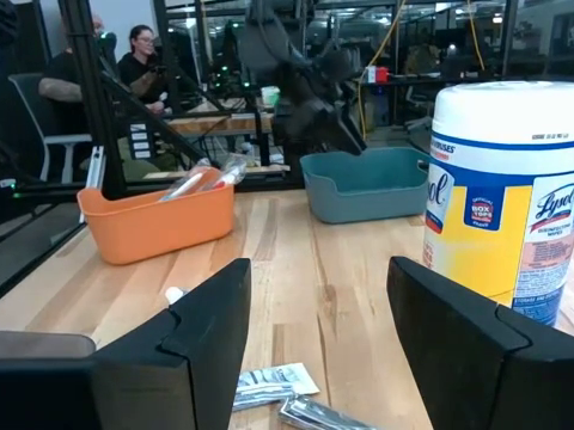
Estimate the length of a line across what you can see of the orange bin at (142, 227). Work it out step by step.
Physical span: about 18.6 cm
Edge pixels: (89, 225), (232, 224)
Span in the image = sqrt((232 - 89)^2 + (225 - 224)^2) = 143 px
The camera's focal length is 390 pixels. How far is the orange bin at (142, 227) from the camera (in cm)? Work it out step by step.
Depth = focal length * physical span / span in the image = 390 * 18.6 / 143 = 50.7 cm
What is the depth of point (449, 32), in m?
3.463
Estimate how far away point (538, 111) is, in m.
0.216
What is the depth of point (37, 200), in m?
0.802
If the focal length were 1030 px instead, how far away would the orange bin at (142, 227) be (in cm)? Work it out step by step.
Depth = focal length * physical span / span in the image = 1030 * 18.6 / 143 = 134.0 cm
